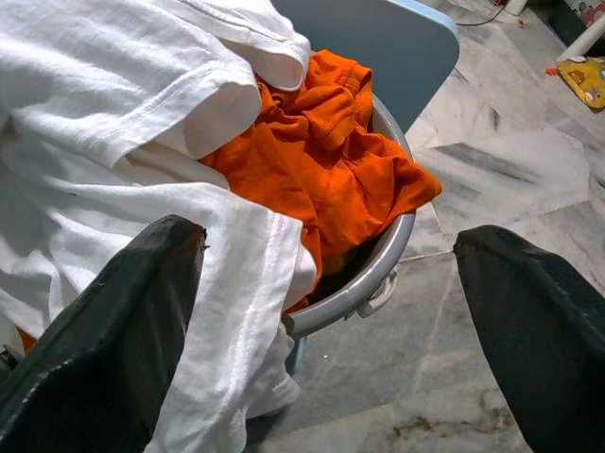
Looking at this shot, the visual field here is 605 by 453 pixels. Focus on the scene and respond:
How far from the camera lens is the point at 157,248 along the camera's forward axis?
78mm

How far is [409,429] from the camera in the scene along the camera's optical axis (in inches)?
29.69

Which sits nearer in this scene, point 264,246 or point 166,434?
point 166,434

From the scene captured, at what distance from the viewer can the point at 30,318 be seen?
7.00 inches

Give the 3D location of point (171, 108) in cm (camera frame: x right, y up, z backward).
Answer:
(-6.7, 6.0, -19.7)

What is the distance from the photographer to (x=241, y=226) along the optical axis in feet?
0.672

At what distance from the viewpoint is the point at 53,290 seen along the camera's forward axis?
0.573 ft

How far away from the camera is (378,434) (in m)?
0.741

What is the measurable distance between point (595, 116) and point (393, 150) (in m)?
1.448

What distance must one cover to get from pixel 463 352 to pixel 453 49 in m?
0.686

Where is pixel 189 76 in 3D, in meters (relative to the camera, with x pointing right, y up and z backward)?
(-0.057, 0.076, -0.195)

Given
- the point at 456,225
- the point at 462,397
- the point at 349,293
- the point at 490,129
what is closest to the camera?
the point at 349,293

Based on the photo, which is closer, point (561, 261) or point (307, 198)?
point (561, 261)

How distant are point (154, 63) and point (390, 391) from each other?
0.776 m

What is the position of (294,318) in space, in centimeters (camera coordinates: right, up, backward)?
(-0.4, -5.9, -23.9)

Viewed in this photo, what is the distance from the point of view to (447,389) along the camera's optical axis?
80.4cm

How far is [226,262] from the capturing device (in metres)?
0.193

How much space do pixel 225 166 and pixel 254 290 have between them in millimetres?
95

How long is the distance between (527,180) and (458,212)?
29.1cm

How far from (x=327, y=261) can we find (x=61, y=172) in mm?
195

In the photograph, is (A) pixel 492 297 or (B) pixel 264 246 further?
(B) pixel 264 246

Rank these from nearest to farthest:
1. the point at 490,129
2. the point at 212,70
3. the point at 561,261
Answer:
the point at 561,261 → the point at 212,70 → the point at 490,129

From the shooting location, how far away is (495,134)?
48.14 inches
